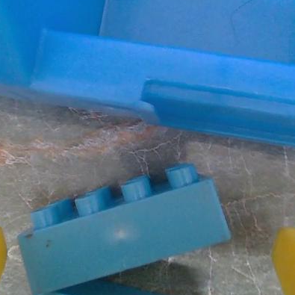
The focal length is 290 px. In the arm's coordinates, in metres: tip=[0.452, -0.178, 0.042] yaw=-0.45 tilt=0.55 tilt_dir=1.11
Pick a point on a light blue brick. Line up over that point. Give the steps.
Light blue brick: at (124, 239)
Going straight down, the gripper lands at: (138, 241)
Offset right in the picture ≈ -0.004 m
Offset up in the picture ≈ 0.002 m
Picture right, in the arm's axes = (cos(yaw), sin(yaw)) = (cos(-0.45), sin(-0.45)) = (0.900, -0.435)
Picture up, in the arm's axes = (-sin(yaw), cos(yaw)) = (0.435, 0.900)
Move = offset right * picture right + offset up * picture up = -0.004 * (0.900, -0.435) + 0.002 * (0.435, 0.900) = (-0.003, 0.004) m
Target = tip + move = (0.452, -0.178) + (-0.003, 0.004) = (0.449, -0.174) m
Distance to move = sqrt((-0.003)^2 + 0.004^2) = 0.005 m
Already lined up (within 0.02 m)? 0.005 < 0.02, so yes
